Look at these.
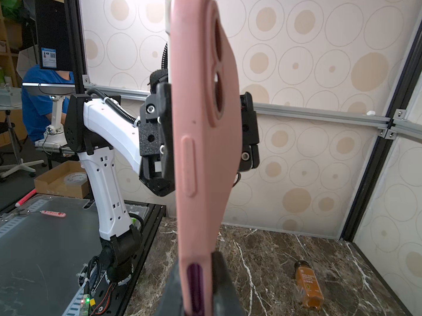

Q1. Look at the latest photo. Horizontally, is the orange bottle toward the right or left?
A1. right

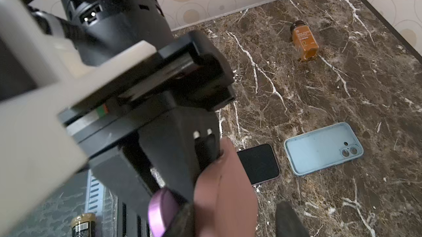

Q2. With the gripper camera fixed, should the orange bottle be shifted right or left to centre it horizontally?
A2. left

